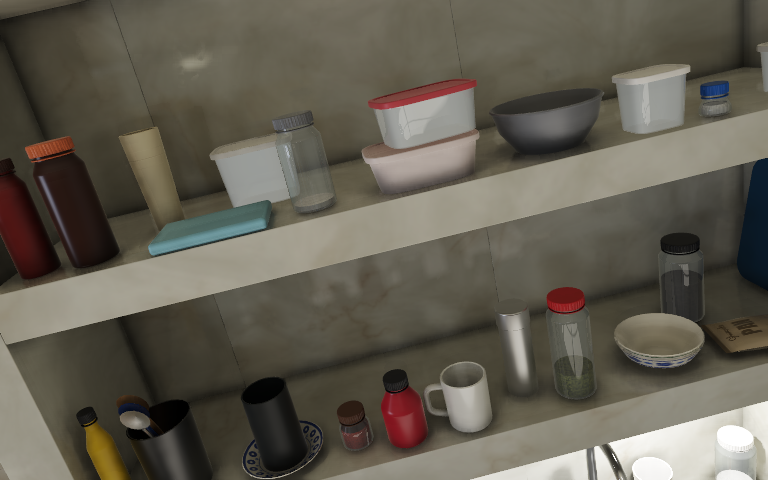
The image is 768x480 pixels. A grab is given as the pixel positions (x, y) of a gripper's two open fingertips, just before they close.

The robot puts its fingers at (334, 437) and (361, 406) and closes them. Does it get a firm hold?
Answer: Yes

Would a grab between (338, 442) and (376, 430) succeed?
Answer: No

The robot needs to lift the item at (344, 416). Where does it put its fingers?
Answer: [[335, 428], [371, 417]]

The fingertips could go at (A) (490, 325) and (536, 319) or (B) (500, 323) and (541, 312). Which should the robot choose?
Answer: A

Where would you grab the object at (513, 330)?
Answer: [[490, 324], [535, 318]]

